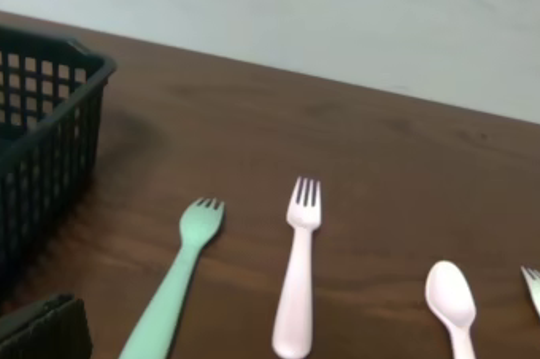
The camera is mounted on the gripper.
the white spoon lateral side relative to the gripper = Right
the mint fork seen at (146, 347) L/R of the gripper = Left
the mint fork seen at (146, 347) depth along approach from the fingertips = 12.5 cm
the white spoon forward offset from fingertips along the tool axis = 19.9 cm
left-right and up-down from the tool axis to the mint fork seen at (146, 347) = Left: 9.2 cm, then down: 12.9 cm
